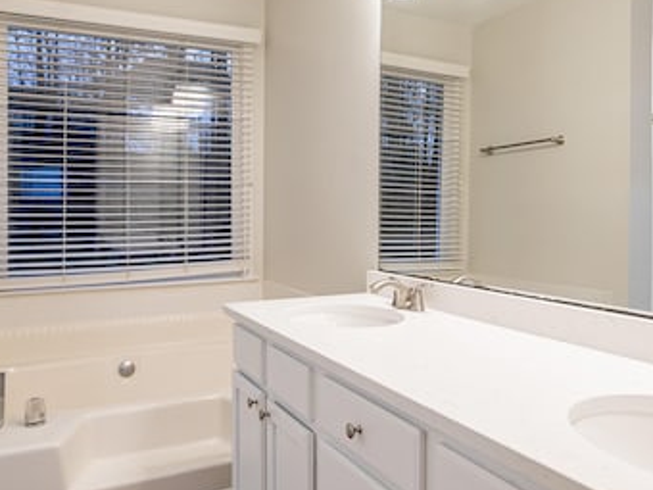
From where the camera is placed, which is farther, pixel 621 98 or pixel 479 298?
pixel 479 298

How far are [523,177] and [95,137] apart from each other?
223 centimetres

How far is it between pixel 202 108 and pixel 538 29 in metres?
2.11

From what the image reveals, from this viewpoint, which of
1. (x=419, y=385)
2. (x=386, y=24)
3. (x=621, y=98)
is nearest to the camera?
(x=419, y=385)

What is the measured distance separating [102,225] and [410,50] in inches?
73.8

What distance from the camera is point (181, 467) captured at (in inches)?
88.6

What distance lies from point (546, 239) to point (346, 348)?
620mm

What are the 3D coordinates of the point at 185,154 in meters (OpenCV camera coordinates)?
(-0.77, -0.50, 3.15)

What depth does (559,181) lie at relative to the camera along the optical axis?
4.80 ft

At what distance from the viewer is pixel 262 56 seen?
10.7ft

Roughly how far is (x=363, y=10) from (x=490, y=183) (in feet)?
3.19

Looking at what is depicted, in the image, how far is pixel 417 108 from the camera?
1.97 meters

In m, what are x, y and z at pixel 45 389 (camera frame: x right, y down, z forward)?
(-1.26, 0.64, 2.69)

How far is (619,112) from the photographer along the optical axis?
50.7 inches

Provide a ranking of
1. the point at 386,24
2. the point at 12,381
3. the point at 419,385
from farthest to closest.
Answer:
1. the point at 12,381
2. the point at 386,24
3. the point at 419,385

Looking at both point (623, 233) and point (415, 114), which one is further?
point (415, 114)

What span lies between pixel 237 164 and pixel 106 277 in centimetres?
92

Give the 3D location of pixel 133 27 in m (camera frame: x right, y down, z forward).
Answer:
(-0.99, -1.12, 2.90)

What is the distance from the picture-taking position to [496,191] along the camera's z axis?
1687mm

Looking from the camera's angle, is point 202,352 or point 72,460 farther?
point 202,352

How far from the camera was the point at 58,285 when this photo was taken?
293 cm

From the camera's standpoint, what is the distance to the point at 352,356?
127 centimetres

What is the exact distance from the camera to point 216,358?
3024 millimetres
